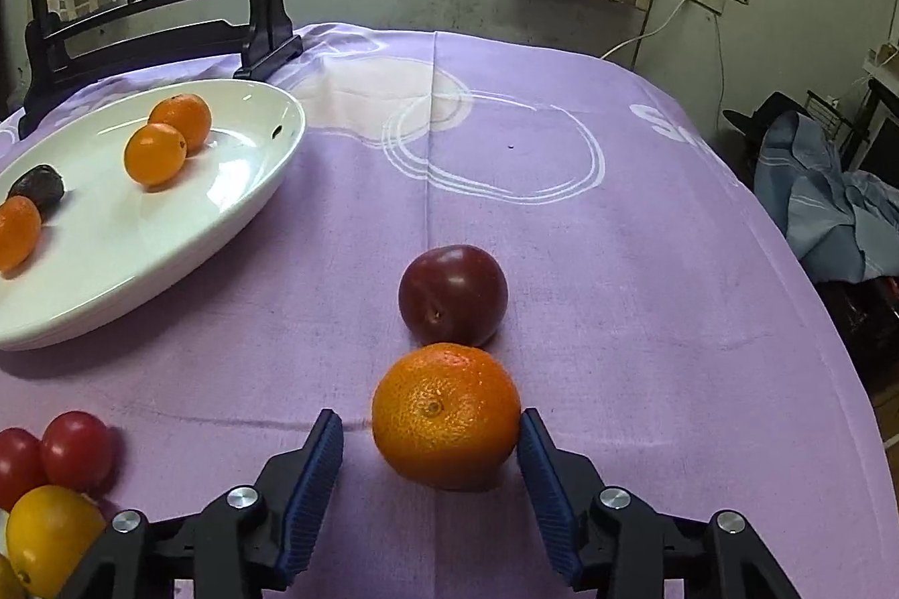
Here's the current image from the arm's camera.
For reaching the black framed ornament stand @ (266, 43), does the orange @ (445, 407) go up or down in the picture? up
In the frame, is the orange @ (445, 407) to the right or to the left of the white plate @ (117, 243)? right
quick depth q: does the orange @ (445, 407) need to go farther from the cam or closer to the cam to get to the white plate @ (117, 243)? farther
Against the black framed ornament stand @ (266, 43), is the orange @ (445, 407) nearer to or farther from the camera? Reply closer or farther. closer
